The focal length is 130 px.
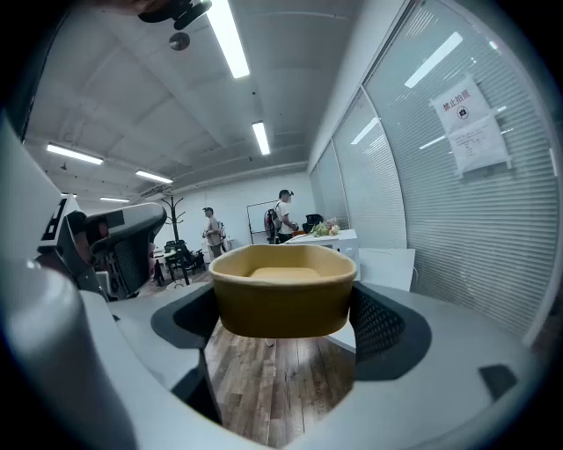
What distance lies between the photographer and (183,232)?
16.838 feet

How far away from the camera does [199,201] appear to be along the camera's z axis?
504.3 centimetres

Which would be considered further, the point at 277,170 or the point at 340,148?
the point at 277,170

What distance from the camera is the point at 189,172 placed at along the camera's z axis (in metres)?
4.02

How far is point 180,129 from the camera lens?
9.000 feet

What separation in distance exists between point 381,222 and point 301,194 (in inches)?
141.19

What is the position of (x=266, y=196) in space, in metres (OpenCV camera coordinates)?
(-0.600, -0.986, 4.873)

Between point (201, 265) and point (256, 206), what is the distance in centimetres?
324.2

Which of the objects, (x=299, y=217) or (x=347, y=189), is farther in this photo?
(x=299, y=217)

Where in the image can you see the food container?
[284,301]

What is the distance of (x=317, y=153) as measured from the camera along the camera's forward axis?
3.11 m

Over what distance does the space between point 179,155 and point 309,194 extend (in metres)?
5.09

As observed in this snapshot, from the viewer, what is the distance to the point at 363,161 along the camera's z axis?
1.47m

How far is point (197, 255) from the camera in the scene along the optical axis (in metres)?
4.24

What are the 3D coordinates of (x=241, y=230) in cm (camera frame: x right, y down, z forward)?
(-157.3, 30.4, 500.2)

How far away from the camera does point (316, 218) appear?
8.171ft

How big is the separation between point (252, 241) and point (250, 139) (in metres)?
3.67

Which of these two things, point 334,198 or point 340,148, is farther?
point 334,198
